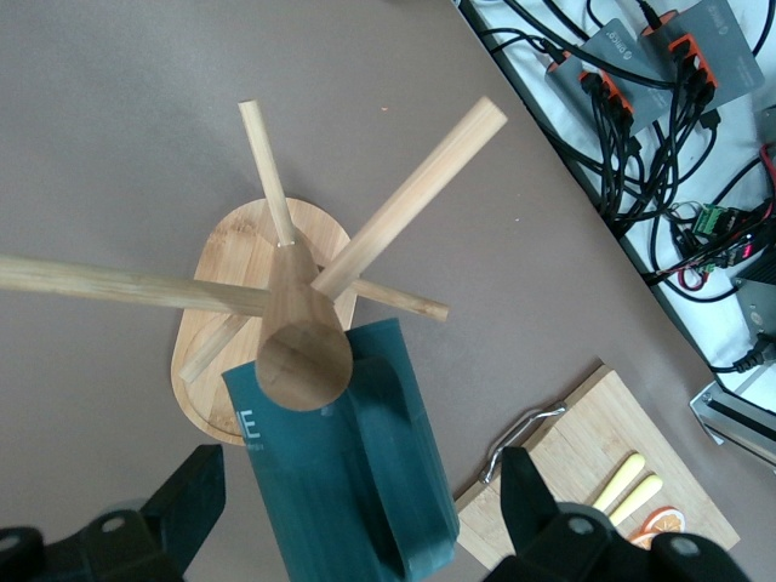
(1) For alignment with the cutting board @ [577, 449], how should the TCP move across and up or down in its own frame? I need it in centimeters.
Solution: Shift 20.5 centimeters to the right and 12.7 centimeters down.
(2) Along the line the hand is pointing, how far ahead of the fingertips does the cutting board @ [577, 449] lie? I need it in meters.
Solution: Something like 0.317 meters.
